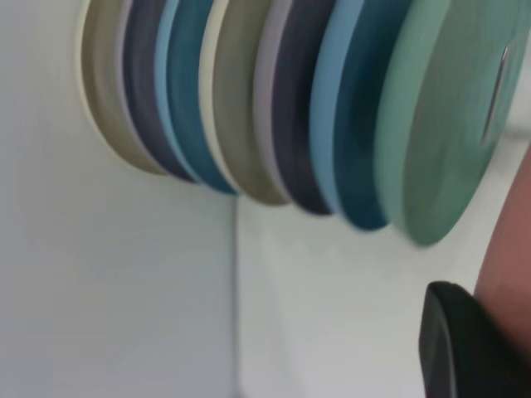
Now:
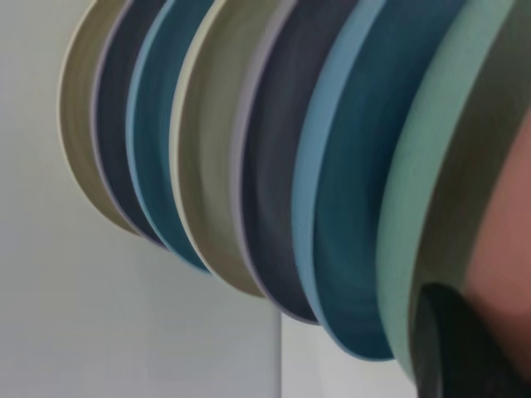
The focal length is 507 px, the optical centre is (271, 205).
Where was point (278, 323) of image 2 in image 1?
[234, 255]
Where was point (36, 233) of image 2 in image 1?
[28, 168]
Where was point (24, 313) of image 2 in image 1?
[18, 244]
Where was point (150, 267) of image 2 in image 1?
[128, 202]
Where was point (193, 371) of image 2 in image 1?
[164, 298]
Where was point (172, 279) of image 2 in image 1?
[146, 214]
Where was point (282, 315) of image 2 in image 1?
[238, 248]
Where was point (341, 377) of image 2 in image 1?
[294, 292]
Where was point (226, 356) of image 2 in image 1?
[190, 285]
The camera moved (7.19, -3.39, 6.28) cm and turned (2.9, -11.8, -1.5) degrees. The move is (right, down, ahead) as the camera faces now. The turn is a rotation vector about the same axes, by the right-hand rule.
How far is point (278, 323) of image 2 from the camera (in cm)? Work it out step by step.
Same point in image 1: (234, 255)
Lens distortion: small
Without the rotation = (234, 255) rotated by (-2.9, 11.8, 1.5) degrees = (337, 282)
Shift in x = 337 - 278 = 59 px
Pixels from centre = 337 - 271 = 66 px
Depth = (focal length * move right - pixels from centre * move ahead) / shift = (507 * 7.19 - 66 * 6.28) / 59 = (3645.33 - 414.48) / 59 = 3230.85 / 59 = 54.8 cm
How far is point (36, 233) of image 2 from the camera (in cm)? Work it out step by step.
Same point in image 1: (28, 168)
Lens distortion: small
Without the rotation = (28, 168) rotated by (-2.9, 11.8, 1.5) degrees = (147, 191)
Shift in x = 147 - 36 = 111 px
Pixels from centre = 147 - 271 = -124 px
Depth = (focal length * move right - pixels from centre * move ahead) / shift = (507 * 7.19 - (-124) * 6.28) / 111 = (3645.33 - (-778.72)) / 111 = 4424.05 / 111 = 39.9 cm
